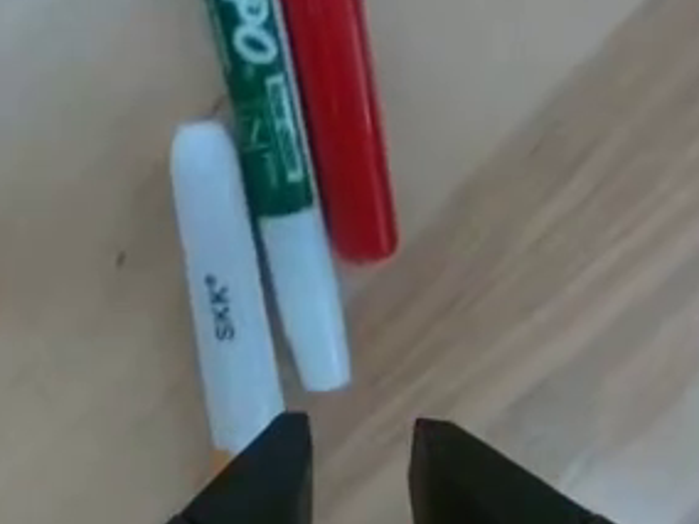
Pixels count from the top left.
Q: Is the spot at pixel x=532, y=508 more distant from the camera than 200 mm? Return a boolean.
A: false
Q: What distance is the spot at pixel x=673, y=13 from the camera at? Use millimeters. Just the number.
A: 140
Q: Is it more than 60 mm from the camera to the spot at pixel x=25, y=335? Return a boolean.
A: true
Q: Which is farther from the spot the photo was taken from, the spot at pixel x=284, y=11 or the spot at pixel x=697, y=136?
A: spot at pixel x=697, y=136
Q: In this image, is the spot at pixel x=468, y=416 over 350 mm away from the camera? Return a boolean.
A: false
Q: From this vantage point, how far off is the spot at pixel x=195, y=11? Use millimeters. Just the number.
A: 120
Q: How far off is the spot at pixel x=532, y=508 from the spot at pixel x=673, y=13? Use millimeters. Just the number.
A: 97
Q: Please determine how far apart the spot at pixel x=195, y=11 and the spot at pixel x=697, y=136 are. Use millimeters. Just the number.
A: 89
